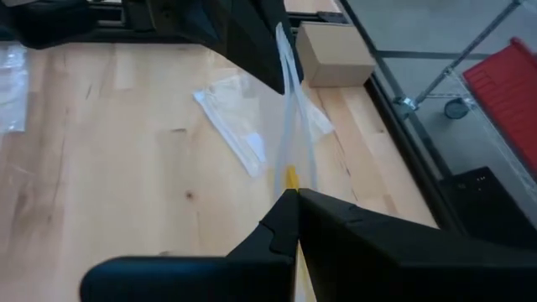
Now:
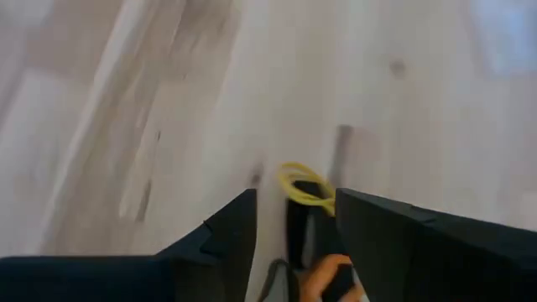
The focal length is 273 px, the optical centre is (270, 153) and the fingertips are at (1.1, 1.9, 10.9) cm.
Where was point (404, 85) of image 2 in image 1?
[199, 204]
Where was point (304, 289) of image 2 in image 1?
out of view
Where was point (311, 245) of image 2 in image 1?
out of view
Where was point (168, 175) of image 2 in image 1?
out of view
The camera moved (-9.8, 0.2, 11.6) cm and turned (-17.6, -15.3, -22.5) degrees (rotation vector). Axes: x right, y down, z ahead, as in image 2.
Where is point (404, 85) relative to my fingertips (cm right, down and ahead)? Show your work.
In image 1: (199, 204)
Lens distortion: small
Without the rotation = (199, 204) rotated by (17.6, 15.3, 22.5) degrees = (275, 105)
Disparity in x = 275 − 404 = -129 px
Pixels from centre = 275 − 270 = 5 px
Depth = (focal length × move right − pixels from centre × move ahead) / disparity = (273 × (-9.8) − 5 × 11.6) / (-129) = (-2675.4 − 58) / (-129) = -2733.4 / (-129) = 21.2 cm
Right of the camera = (x − centre x) × depth / focal length = (404 − 270) × 21.2 / 273 = 10.4 cm
Down from the camera = (y − centre y) × depth / focal length = (85 − 153) × 21.2 / 273 = -5.3 cm
Offset = (right, down, depth) − fingertips = (10.4, -5.3, 21.2) − (1.1, 1.9, 10.9) = (9.3, -7.2, 10.3) cm
Between the fingers? no
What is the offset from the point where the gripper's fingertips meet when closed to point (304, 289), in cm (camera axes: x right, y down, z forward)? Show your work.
In image 1: out of view, so can't triangulate
Depth ≈ 16.8 cm
Right of the camera = (x − centre x) × depth / focal length = (304 − 270) × 16.8 / 273 = 2.1 cm
Down from the camera = (y − centre y) × depth / focal length = (289 − 153) × 16.8 / 273 = 8.4 cm
Offset = (right, down, depth) − fingertips = (2.1, 8.4, 16.8) − (1.1, 1.9, 10.9) = (1.0, 6.5, 5.9) cm
Between the fingers? no
